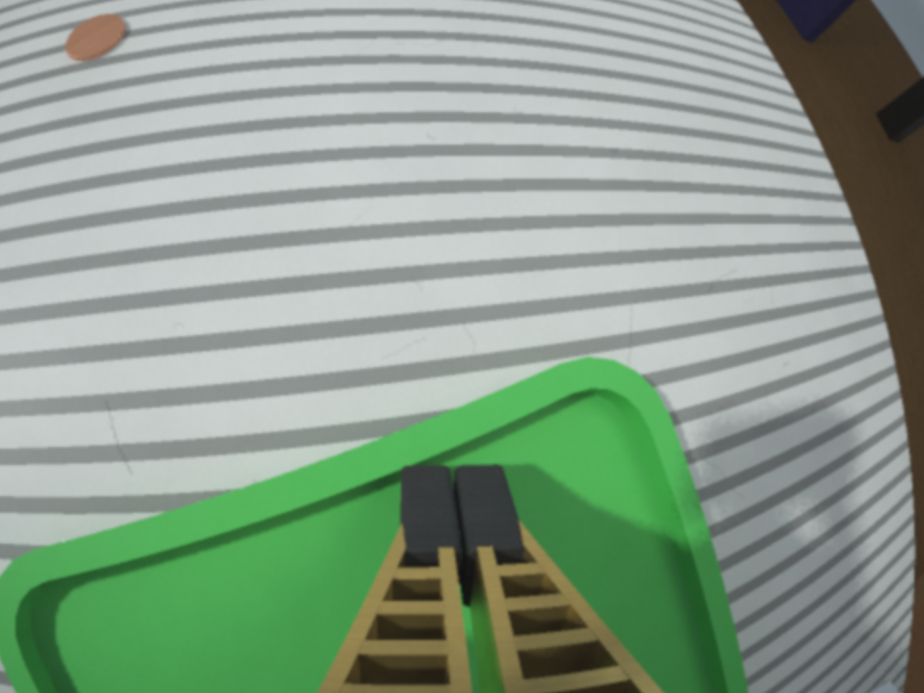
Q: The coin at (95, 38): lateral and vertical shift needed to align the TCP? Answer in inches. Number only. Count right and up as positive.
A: (-4.4, +4.6)
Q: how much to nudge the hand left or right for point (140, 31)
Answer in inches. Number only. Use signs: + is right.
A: -3.8
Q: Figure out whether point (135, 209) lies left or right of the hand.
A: left
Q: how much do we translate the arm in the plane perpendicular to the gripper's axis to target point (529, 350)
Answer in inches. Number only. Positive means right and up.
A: (+0.8, +0.8)
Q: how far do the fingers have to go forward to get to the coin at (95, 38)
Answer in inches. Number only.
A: 2.4
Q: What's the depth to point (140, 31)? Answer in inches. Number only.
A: 5.2
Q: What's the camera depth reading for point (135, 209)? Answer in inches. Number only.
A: 4.5
